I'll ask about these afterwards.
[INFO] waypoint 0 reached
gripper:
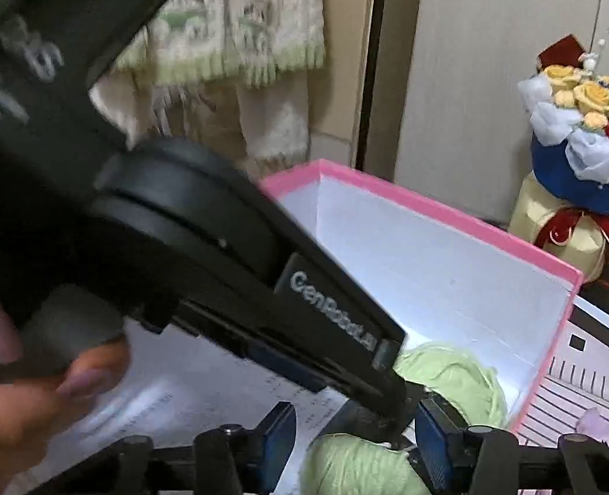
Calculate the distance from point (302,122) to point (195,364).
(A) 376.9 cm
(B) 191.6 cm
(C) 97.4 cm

(C) 97.4 cm

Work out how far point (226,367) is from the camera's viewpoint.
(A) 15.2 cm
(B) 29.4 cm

(B) 29.4 cm

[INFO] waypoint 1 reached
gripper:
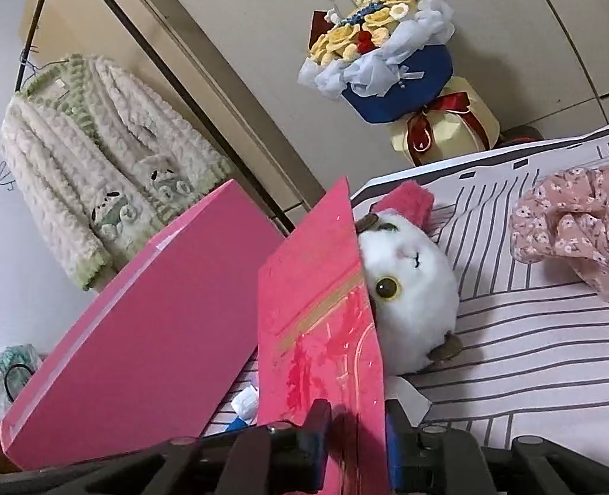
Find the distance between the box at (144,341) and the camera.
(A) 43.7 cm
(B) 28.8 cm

(B) 28.8 cm

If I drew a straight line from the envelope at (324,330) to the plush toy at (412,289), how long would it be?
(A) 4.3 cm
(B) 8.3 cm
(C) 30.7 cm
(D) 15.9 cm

(A) 4.3 cm

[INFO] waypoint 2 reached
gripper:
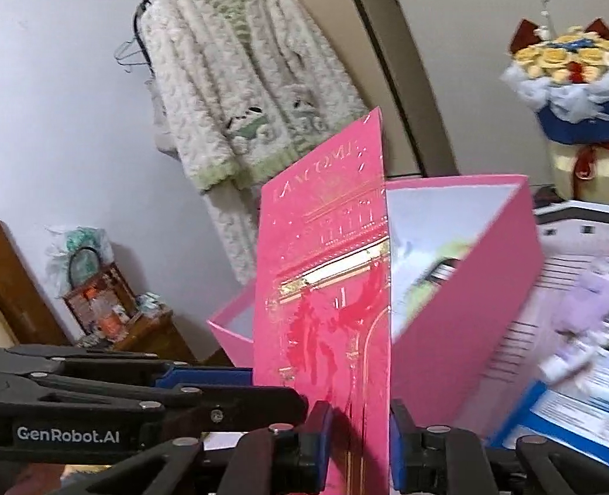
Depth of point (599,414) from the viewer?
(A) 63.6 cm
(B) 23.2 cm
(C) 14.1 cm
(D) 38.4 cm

(B) 23.2 cm

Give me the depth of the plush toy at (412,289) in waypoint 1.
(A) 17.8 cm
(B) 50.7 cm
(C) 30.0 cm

(A) 17.8 cm

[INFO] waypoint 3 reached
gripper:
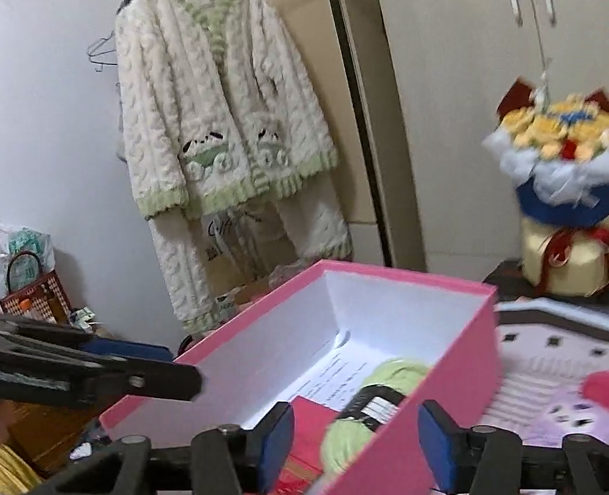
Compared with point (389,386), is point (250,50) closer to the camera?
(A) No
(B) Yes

(A) No

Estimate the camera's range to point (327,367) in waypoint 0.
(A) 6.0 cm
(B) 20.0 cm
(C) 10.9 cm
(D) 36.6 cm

(C) 10.9 cm

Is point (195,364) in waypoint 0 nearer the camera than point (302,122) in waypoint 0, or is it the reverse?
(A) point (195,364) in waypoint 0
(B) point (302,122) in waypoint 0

(A) point (195,364) in waypoint 0

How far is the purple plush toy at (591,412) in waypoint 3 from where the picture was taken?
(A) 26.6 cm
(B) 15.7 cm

(A) 26.6 cm

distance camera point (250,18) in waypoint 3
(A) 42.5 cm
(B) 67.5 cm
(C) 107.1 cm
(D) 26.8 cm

(C) 107.1 cm

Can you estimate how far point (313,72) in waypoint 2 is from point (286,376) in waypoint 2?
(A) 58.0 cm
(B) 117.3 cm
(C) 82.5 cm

(B) 117.3 cm

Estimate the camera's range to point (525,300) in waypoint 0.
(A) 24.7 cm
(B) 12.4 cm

(A) 24.7 cm

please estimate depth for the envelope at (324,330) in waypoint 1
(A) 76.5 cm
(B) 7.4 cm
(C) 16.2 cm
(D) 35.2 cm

(C) 16.2 cm

